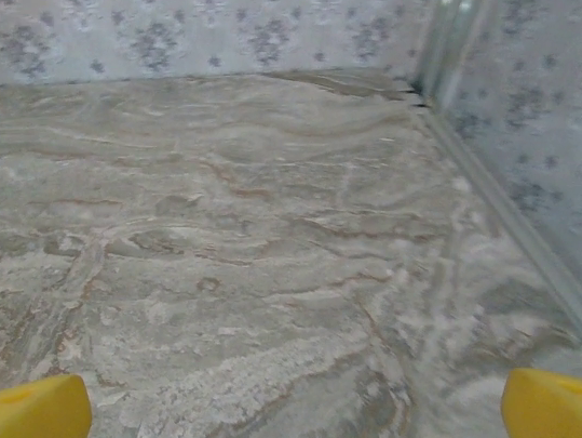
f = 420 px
Query: From where this photo was taken, how far away is the spot at pixel (x=490, y=182), in centimeters?
Result: 38.5 centimeters
Query: Camera-to-spot at pixel (x=357, y=71) range, in centimeters?
Result: 49.1 centimeters
Query: distance the spot at pixel (x=417, y=437) and the spot at pixel (x=42, y=252)
Answer in centimeters.
Result: 26.0 centimeters
Query: Is the spot at pixel (x=92, y=114) more distant from the camera than 30 centimeters? Yes or no?
Result: yes
Query: Say the depth of the spot at pixel (x=417, y=437). Answer in centimeters.
Result: 22.0 centimeters
Query: The spot at pixel (x=42, y=252) is how far from the camera, in centimeters?
Result: 28.1 centimeters
Query: Tell me how far into the scene the spot at pixel (x=554, y=169) sits, measured from the camera. Answer in centimeters.
Result: 37.6 centimeters
